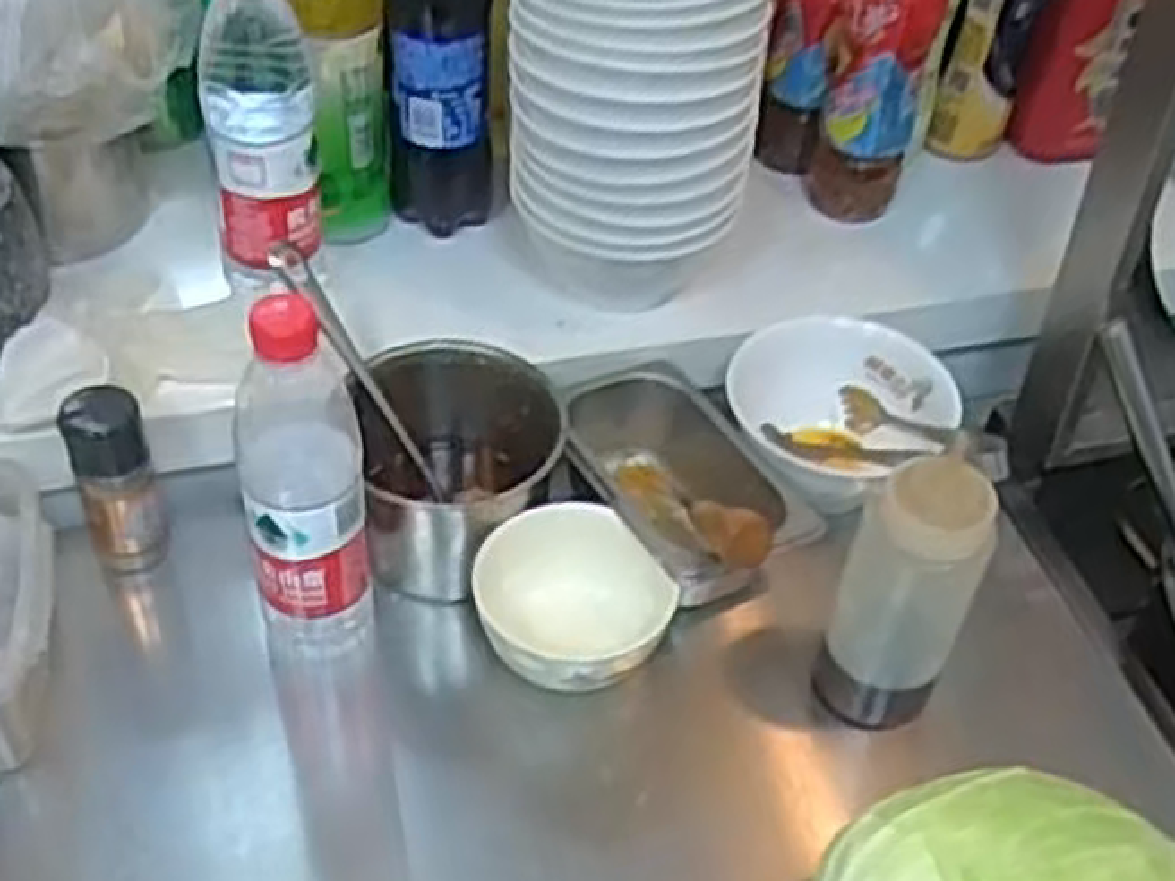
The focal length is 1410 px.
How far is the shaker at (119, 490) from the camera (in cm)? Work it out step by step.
Edge pixels: (90, 385), (146, 569)
Physical size ~ 11.1 cm
Size in pixels = sqrt((146 - 90)**2 + (569 - 385)**2) = 192 px
Depth = focal length * physical size / size in pixels = 1410 * 11.1 / 192 = 81.5 cm
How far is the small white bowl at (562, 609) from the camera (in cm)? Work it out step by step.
Edge pixels: (471, 594), (679, 594)
Physical size ~ 11.6 cm
Size in pixels = 679 - 471 = 208 px
Depth = focal length * physical size / size in pixels = 1410 * 11.6 / 208 = 78.6 cm
